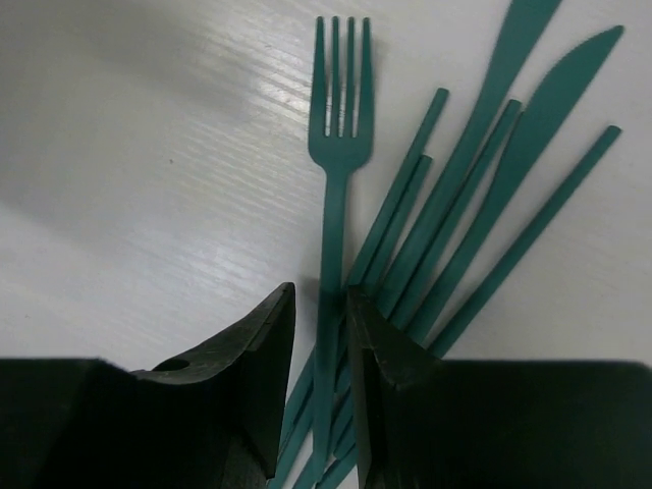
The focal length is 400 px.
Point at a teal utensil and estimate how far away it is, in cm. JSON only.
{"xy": [562, 87], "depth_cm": 13.3}
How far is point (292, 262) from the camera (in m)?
0.157
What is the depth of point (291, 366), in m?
0.168
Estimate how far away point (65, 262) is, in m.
0.167
